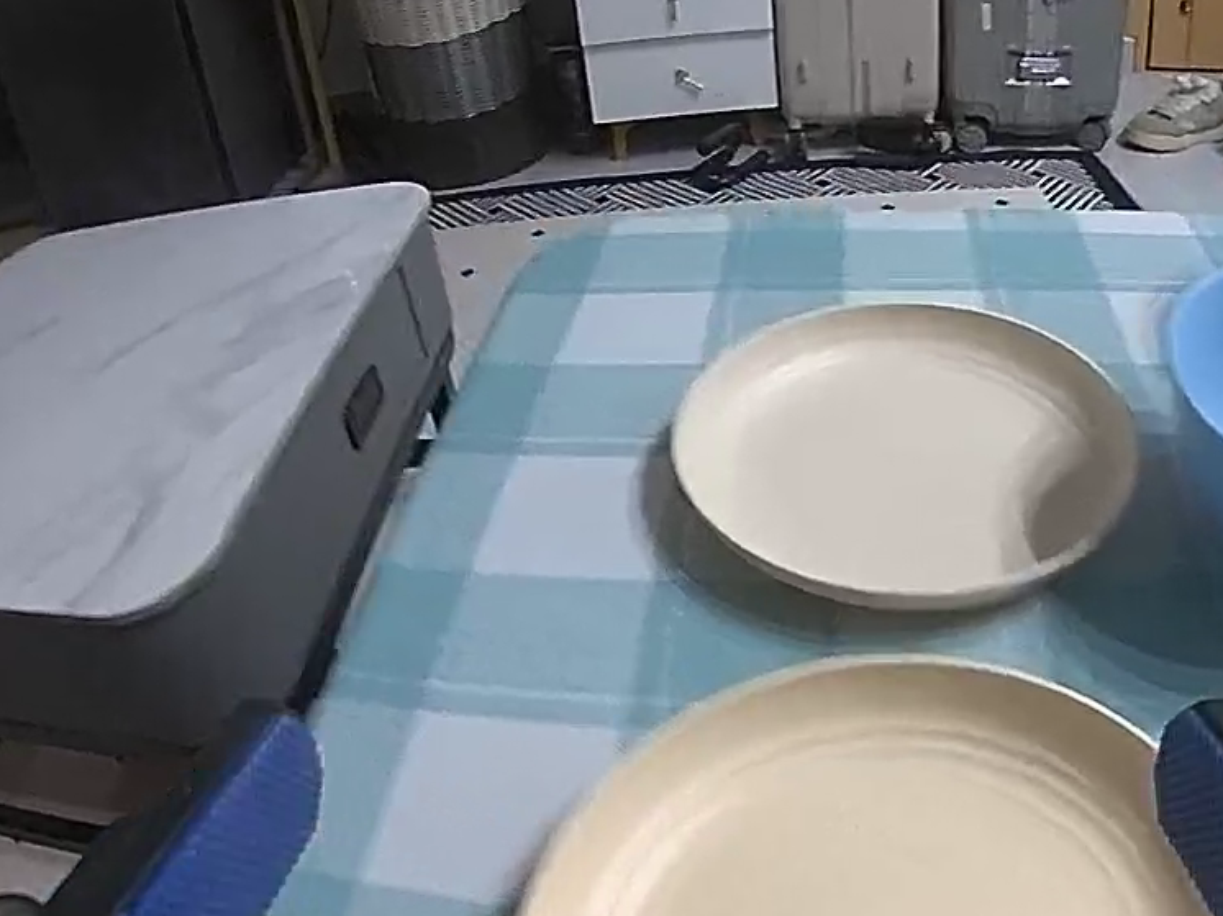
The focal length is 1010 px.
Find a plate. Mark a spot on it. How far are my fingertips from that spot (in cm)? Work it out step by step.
Where the fingertips would meet: pixel (736, 677), depth ~ 13.1 cm
Plate: pixel (876, 453), depth ~ 43.5 cm
Ahead = object depth - fingertip depth = 43.5 - 13.1 = 30.4 cm
Right of the fingertips ~ 6.0 cm
Down from the fingertips ~ -1.8 cm
Straight-line distance = sqrt(ahead**2 + right**2 + down**2) = sqrt(30.4**2 + 6.0**2 + (-1.8)**2) = 31.0 cm
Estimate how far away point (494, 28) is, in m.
1.682
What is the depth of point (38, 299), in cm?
84.9
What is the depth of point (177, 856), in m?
0.073
